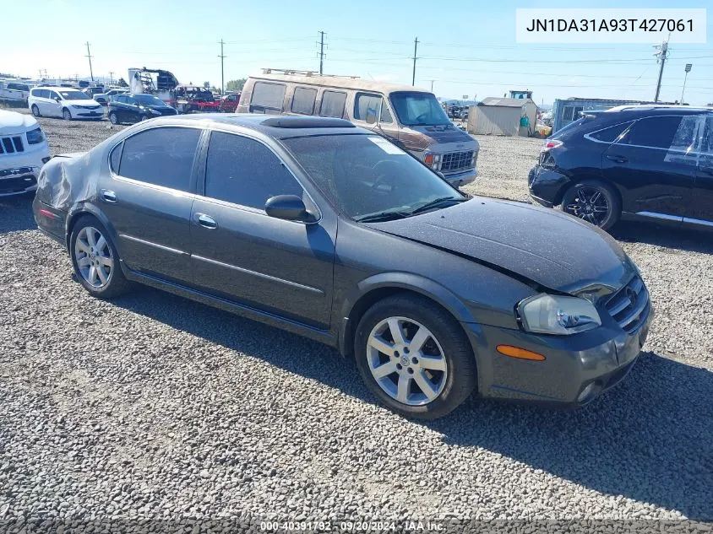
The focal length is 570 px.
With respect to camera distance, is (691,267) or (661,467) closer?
(661,467)

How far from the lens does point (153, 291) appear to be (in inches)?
208

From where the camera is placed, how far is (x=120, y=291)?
4.96 m

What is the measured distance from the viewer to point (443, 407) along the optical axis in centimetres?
321

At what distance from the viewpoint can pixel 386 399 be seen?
11.2ft

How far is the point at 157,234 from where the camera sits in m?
4.37

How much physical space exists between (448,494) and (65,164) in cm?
453

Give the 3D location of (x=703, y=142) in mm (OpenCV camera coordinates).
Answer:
(4228, -1514, 6903)

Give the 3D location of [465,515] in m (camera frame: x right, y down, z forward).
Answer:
(0.50, 1.14, 2.61)

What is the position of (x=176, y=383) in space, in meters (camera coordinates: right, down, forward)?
(-1.17, 0.76, 3.69)

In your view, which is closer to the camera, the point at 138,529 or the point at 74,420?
the point at 138,529

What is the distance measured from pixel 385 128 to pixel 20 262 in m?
6.09

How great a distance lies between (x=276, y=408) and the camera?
11.2 ft

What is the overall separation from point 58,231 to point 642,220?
674cm

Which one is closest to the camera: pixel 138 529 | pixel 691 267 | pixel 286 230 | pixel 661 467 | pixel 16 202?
pixel 138 529

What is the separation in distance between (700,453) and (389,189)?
247 centimetres

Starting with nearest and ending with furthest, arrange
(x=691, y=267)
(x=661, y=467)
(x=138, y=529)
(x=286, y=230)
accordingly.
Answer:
(x=138, y=529), (x=661, y=467), (x=286, y=230), (x=691, y=267)

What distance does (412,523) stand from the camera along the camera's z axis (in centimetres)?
255

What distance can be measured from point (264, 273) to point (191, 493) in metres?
1.54

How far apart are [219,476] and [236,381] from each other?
3.10ft

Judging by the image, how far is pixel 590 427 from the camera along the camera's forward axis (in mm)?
3298

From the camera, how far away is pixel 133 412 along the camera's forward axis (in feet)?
11.0

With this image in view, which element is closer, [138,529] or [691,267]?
[138,529]
